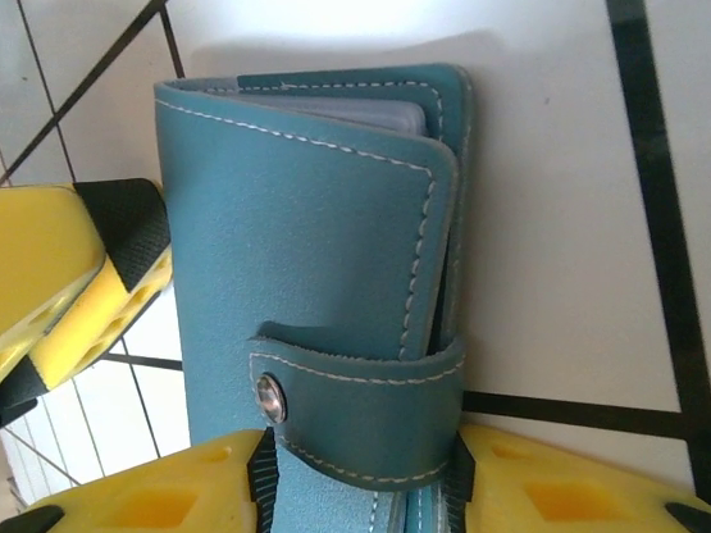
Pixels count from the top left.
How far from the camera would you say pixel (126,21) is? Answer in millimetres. Roughly 139mm.
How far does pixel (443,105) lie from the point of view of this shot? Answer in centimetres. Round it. Roughly 7cm.
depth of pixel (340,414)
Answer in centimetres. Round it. Roughly 9cm.
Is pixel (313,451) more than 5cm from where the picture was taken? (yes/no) Yes.
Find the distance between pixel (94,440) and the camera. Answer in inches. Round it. Roughly 11in.
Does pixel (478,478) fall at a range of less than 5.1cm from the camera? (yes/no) No.
